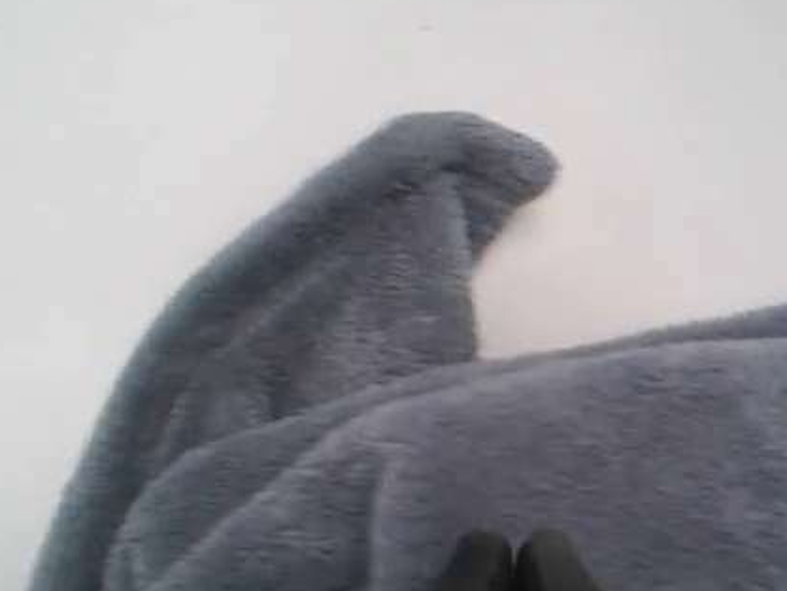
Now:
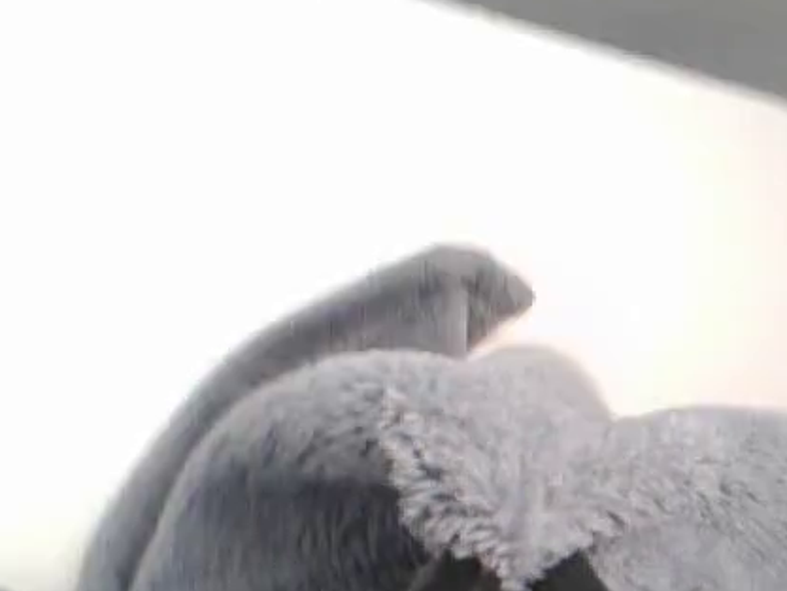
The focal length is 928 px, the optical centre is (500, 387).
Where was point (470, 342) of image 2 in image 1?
[475, 244]
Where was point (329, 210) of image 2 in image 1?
[274, 68]
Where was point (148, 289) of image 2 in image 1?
[62, 229]
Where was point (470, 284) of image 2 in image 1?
[460, 168]
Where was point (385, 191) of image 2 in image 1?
[346, 23]
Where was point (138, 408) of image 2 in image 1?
[77, 396]
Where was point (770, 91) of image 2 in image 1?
out of view
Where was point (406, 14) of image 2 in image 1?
out of view
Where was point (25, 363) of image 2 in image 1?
out of view
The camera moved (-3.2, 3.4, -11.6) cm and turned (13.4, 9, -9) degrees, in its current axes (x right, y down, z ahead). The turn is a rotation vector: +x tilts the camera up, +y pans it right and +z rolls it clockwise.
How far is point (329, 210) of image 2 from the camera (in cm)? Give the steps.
Match in image 1: (274, 68)
Lens distortion: small
Without the rotation = (274, 68) rotated by (-13.4, -9, 9) degrees = (166, 245)
Disparity in x = 166 − 329 = -163 px
Pixels from centre = 166 − 500 = -334 px
Depth = (focal length × move right − pixels from centre × move ahead) ÷ disparity = (928 × (-3.2) − (-334) × (-11.6)) ÷ (-163) = (-2969.6 − 3874.4) ÷ (-163) = -6844 ÷ (-163) = 42.0 cm
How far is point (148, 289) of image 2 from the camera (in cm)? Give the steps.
Match in image 1: (62, 229)
Lens distortion: small
Without the rotation = (62, 229) rotated by (-13.4, -9, 9) degrees = (-104, 360)
Disparity in x = -104 − 148 = -252 px
Pixels from centre = -104 − 500 = -604 px
Depth = (focal length × move right − pixels from centre × move ahead) ÷ disparity = (928 × (-3.2) − (-604) × (-11.6)) ÷ (-252) = (-2969.6 − 7006.4) ÷ (-252) = -9976 ÷ (-252) = 39.6 cm
